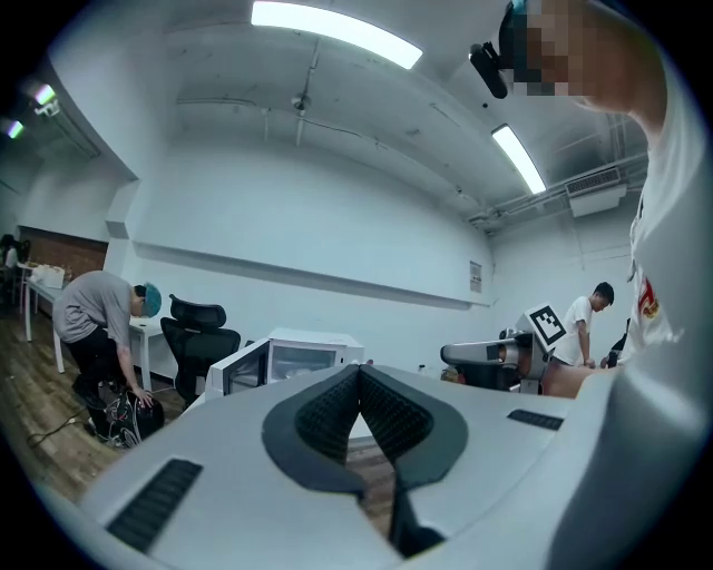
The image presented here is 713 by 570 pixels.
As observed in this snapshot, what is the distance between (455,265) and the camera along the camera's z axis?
246.3 centimetres

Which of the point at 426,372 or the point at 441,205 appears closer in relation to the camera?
the point at 426,372

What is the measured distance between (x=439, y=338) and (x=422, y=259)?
1.27 m

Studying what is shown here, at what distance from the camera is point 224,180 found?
1363mm

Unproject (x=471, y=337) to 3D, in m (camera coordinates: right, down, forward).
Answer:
(2.184, 1.017, 2.724)

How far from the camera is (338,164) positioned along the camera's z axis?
1.87m

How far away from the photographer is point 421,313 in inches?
90.71

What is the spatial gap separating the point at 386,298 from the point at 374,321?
321mm

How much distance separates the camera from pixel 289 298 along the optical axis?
66.11 inches

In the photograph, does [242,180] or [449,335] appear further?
[449,335]

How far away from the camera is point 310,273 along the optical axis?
178.8 cm

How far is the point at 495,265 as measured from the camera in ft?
9.51

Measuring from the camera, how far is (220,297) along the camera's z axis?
55.60 inches

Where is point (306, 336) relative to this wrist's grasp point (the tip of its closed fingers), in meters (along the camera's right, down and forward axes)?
(-0.248, 0.205, 0.673)

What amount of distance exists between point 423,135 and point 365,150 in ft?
2.47

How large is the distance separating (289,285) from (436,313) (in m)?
2.10

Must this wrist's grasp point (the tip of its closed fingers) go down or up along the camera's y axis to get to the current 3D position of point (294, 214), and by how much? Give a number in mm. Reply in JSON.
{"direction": "up", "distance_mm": 792}

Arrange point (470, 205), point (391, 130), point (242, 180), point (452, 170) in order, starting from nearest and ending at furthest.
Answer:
1. point (242, 180)
2. point (391, 130)
3. point (452, 170)
4. point (470, 205)

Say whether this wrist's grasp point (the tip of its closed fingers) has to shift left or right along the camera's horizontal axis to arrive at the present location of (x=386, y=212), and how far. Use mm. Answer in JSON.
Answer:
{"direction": "right", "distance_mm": 381}

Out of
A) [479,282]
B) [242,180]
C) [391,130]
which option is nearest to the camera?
[242,180]

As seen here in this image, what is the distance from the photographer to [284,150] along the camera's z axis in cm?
162.9

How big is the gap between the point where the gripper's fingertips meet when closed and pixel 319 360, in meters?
0.74

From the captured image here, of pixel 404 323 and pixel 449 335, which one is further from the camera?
pixel 449 335

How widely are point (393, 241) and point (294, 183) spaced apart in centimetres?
136.6

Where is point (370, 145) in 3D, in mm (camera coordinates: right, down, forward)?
(178, -1723, 1724)

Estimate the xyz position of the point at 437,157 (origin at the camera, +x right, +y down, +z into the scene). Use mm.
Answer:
(1113, -1742, 1847)

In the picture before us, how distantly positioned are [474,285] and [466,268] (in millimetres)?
357
